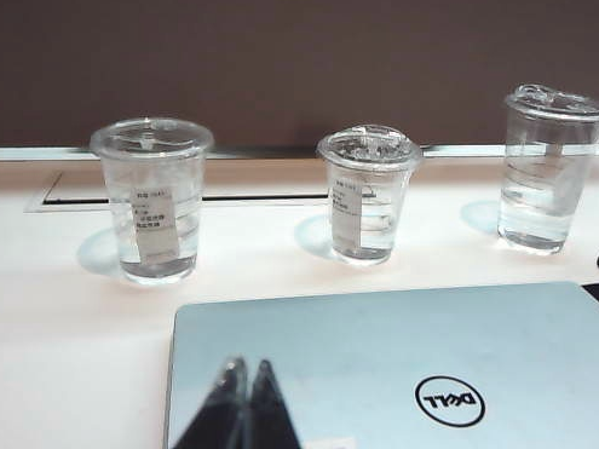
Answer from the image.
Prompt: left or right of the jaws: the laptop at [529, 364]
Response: right

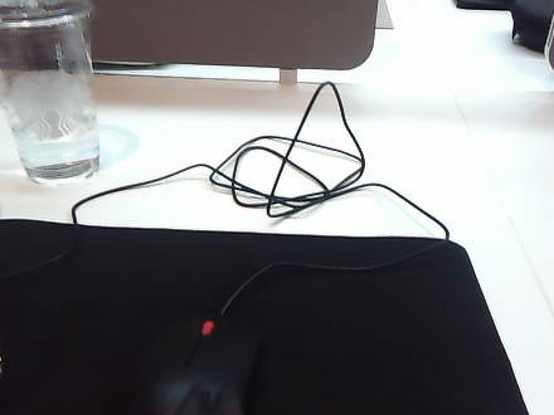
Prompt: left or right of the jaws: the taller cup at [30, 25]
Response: left

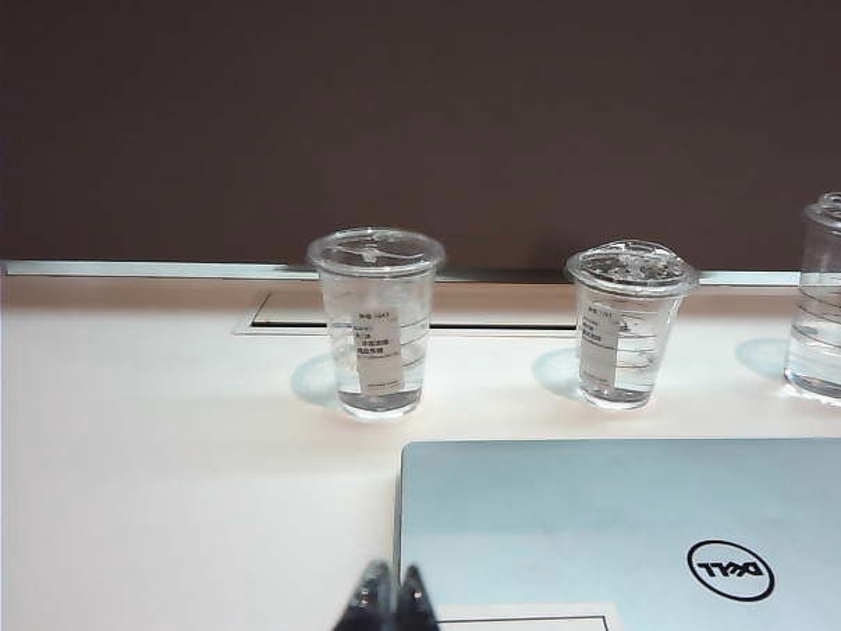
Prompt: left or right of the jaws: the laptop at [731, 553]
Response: right

